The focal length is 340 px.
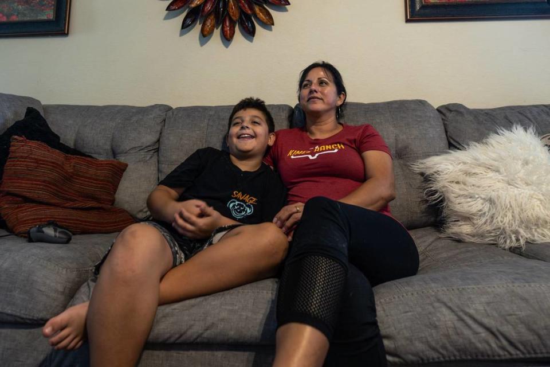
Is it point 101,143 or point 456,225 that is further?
point 101,143

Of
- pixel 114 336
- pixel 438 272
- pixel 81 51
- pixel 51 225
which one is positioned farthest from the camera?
pixel 81 51

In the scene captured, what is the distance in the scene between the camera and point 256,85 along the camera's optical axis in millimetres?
1844

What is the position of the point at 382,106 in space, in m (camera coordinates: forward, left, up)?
(1.56, -0.50, 0.36)

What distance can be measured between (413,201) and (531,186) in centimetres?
39

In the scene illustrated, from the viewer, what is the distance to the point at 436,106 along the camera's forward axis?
5.90 feet

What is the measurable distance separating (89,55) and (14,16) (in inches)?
19.7

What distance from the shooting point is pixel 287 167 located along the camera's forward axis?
4.15ft

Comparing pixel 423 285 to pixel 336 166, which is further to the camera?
pixel 336 166

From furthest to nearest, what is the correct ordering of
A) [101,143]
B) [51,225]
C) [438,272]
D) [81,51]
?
1. [81,51]
2. [101,143]
3. [51,225]
4. [438,272]

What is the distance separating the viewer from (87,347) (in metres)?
0.80

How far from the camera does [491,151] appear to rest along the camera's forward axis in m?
1.26

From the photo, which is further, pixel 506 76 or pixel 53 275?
pixel 506 76

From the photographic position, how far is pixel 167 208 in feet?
3.41

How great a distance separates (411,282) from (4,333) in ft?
3.40

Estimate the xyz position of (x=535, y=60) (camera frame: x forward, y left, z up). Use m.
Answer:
(1.75, -1.36, 0.64)

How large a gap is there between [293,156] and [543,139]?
102cm

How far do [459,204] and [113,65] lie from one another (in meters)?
1.89

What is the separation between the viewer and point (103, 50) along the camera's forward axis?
6.27ft

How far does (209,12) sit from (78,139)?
93cm

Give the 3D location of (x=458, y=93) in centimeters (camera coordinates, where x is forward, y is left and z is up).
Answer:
(178, -97, 47)

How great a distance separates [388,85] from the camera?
1.80m

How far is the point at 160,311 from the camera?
0.79m
